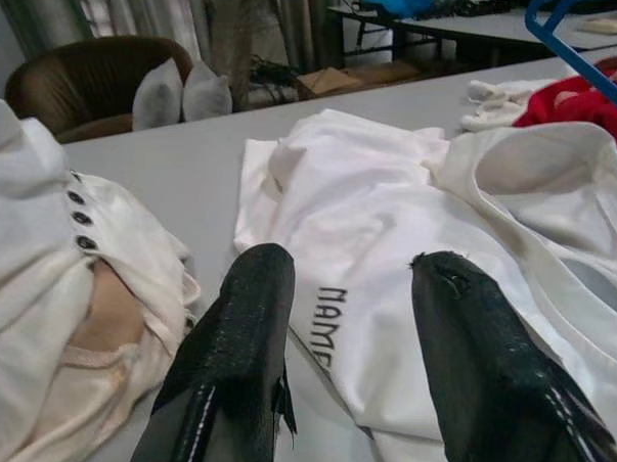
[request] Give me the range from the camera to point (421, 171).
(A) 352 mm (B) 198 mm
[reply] (A) 352 mm
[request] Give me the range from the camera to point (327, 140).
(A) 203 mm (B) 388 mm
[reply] (B) 388 mm
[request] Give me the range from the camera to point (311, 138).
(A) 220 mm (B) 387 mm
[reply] (B) 387 mm
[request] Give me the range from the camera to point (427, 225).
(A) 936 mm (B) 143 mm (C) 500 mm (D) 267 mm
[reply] (D) 267 mm
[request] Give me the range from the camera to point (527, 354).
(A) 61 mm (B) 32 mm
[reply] (A) 61 mm
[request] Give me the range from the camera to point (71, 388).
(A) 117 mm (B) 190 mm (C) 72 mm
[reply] (B) 190 mm
